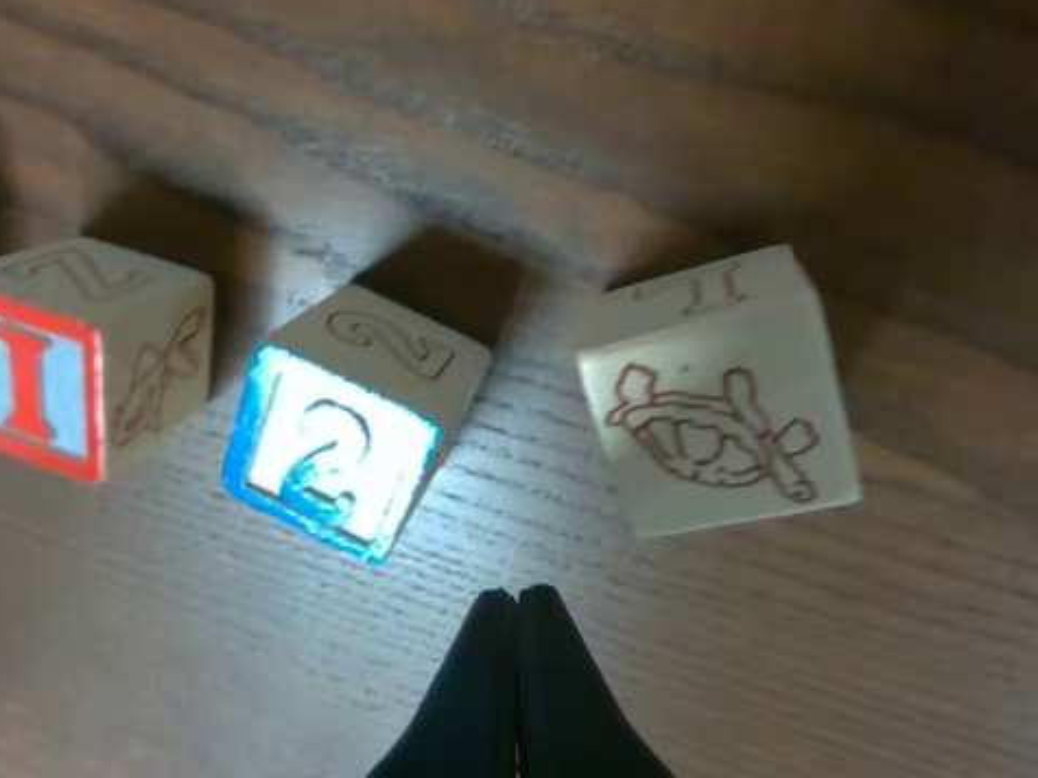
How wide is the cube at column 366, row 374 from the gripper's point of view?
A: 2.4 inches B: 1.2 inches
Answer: B: 1.2 inches
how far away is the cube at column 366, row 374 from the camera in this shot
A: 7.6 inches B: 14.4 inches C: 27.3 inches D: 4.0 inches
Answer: D: 4.0 inches
